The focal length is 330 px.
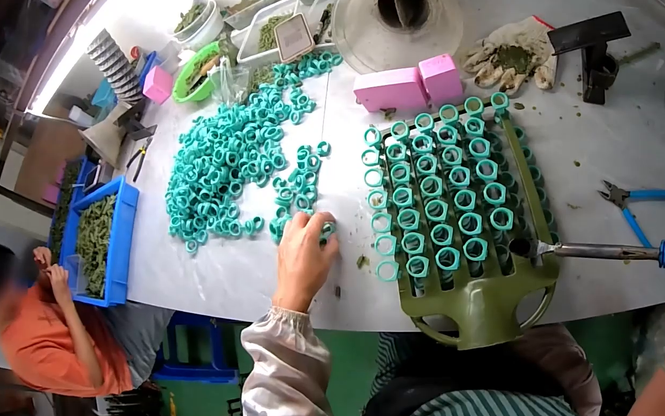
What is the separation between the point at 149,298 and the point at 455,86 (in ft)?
2.693

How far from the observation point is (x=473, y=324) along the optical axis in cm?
32.7

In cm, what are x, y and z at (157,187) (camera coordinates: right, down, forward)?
(-49.6, -5.4, 83.1)

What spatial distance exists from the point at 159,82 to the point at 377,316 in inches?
39.47

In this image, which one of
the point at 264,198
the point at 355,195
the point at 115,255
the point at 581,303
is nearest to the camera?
the point at 581,303

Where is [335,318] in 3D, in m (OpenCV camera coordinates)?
(0.002, 0.169, 0.486)

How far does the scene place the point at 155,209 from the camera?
0.808 metres

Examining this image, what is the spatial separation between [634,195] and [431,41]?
16.48 inches

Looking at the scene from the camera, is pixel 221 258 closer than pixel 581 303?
No

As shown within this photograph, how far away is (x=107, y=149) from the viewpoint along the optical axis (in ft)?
2.859

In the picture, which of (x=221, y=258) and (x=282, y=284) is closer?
(x=282, y=284)

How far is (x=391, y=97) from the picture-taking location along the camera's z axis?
0.546 metres

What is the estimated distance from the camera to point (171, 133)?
0.900 meters

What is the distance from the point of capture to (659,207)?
0.933 ft

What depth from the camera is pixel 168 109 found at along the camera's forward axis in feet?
3.191

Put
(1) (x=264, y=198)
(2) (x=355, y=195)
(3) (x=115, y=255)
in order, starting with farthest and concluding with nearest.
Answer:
(3) (x=115, y=255), (1) (x=264, y=198), (2) (x=355, y=195)

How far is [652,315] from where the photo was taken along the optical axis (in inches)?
22.09

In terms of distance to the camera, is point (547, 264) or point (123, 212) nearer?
point (547, 264)

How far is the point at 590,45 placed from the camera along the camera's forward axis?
341 millimetres

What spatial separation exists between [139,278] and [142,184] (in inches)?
11.61

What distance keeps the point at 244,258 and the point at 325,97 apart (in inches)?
13.74

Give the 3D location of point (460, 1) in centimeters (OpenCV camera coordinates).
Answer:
(18.1, -31.3, 39.6)

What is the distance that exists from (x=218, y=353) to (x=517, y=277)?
50.66 inches
